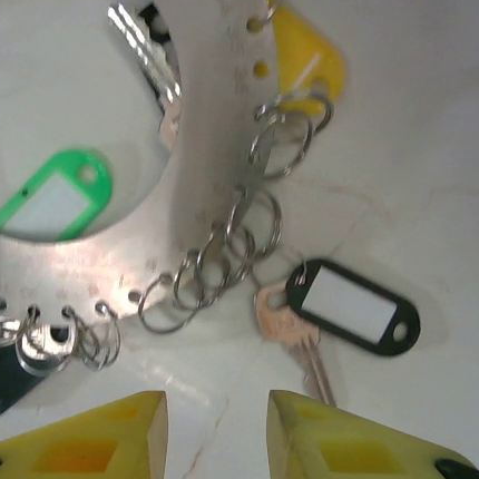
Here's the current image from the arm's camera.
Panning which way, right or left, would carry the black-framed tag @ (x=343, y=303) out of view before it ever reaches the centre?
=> left
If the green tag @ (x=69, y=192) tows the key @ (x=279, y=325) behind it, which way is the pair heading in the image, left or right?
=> left
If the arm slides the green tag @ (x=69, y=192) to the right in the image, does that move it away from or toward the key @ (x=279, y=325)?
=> toward
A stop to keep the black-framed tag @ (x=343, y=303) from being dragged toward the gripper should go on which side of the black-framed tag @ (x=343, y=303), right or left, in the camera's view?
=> left
